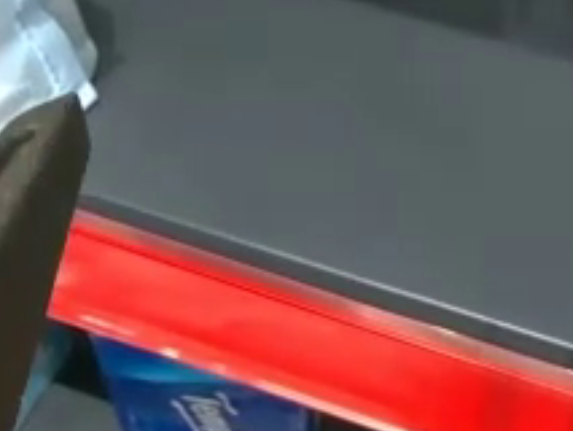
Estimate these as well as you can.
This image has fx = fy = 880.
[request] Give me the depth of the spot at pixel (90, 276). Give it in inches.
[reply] 12.4 in
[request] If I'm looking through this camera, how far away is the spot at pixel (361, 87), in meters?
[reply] 0.345 m
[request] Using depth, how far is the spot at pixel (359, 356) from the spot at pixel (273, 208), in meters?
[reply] 0.059 m
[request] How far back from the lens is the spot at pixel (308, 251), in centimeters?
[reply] 29.8 cm
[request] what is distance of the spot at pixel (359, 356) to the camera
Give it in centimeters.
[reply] 29.1 cm
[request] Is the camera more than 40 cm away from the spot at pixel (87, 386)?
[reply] yes
